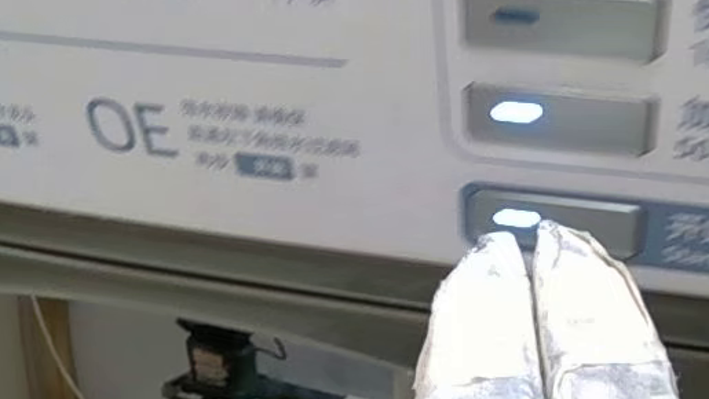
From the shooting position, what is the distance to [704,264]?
13.6 centimetres

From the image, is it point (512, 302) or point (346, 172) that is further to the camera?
point (346, 172)

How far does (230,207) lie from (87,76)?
0.100ft

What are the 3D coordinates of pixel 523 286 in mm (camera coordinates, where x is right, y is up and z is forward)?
(23, -12, 119)

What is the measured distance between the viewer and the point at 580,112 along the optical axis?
0.131 meters

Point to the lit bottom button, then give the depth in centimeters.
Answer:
(596, 224), 13.9 centimeters

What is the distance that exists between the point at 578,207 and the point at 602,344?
0.038 metres

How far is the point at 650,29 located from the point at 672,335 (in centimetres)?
5.2

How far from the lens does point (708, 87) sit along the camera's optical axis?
122 mm

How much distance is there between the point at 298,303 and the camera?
15.9 centimetres

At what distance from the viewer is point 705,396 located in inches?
5.66

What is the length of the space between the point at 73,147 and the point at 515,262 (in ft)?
0.267

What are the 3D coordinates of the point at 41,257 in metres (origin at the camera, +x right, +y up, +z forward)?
(-0.059, -0.012, 0.179)

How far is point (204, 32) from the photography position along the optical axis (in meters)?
0.144

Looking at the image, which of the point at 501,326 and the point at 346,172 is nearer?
the point at 501,326

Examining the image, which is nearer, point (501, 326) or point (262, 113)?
point (501, 326)

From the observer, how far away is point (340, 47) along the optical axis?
0.456ft

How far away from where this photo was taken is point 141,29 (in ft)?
0.483
